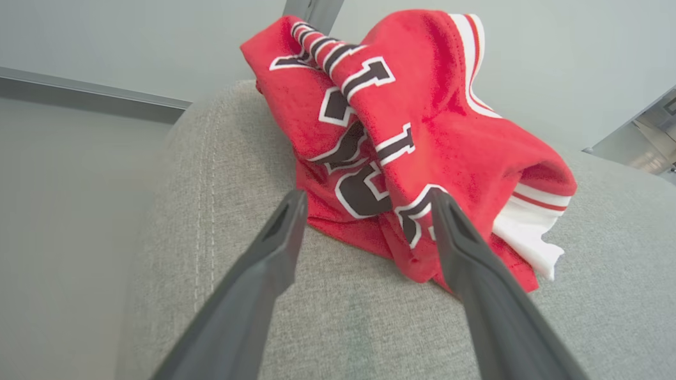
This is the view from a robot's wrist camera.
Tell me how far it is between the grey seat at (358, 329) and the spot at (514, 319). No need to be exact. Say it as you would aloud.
Three inches.
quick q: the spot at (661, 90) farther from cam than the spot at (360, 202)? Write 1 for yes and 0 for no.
1
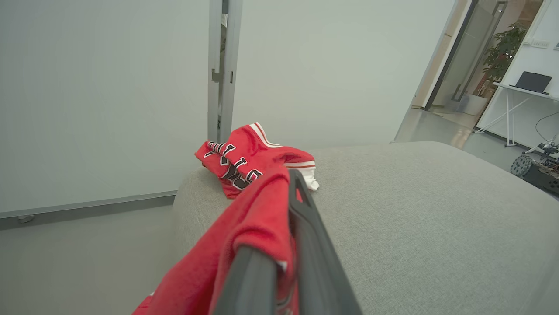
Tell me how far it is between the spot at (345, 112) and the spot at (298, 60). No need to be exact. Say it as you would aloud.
Twelve inches.
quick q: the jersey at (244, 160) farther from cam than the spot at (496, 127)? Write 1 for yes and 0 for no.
0
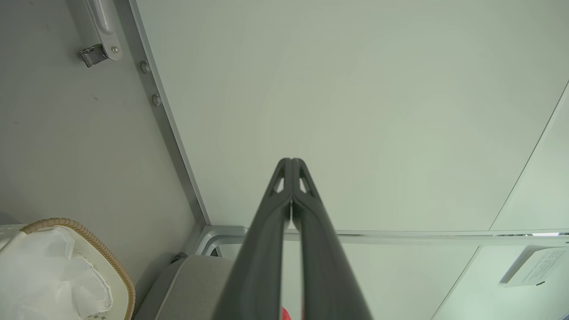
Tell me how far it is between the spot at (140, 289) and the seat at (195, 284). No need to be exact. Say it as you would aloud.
Six inches.
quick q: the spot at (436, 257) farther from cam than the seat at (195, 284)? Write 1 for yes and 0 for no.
1
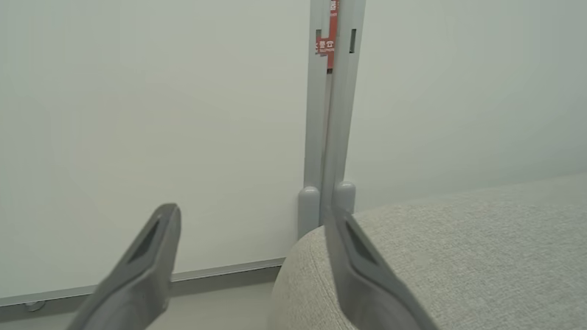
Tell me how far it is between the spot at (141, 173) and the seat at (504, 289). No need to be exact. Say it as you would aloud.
Eighteen inches.
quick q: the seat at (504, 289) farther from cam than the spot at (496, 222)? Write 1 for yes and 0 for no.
0
